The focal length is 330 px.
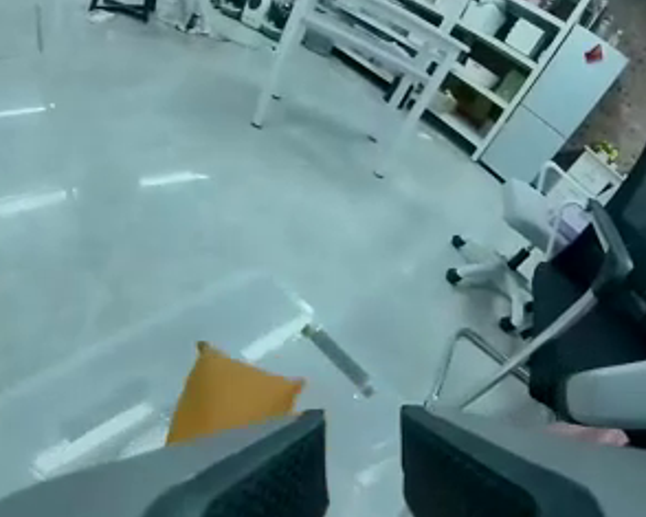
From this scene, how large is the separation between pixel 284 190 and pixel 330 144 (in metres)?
0.62

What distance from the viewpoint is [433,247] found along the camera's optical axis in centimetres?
145.1

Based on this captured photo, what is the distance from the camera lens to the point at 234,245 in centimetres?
100.8

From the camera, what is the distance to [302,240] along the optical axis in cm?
114.3

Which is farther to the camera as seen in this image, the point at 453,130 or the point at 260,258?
the point at 453,130

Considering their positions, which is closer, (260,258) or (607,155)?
(260,258)

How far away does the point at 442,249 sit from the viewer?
57.81 inches

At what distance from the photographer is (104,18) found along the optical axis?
1.91 metres

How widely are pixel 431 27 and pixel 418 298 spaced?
1.16m

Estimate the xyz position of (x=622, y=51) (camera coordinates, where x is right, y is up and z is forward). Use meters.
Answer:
(2.677, 1.880, 1.977)

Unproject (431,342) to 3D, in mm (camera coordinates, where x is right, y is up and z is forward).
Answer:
(355, -280, 1042)

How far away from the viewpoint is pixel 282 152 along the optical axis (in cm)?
150.6

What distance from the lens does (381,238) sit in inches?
52.43

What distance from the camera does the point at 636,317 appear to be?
666 mm

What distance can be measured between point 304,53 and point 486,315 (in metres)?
3.10

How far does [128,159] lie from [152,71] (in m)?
0.88

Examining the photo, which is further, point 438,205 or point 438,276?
point 438,205
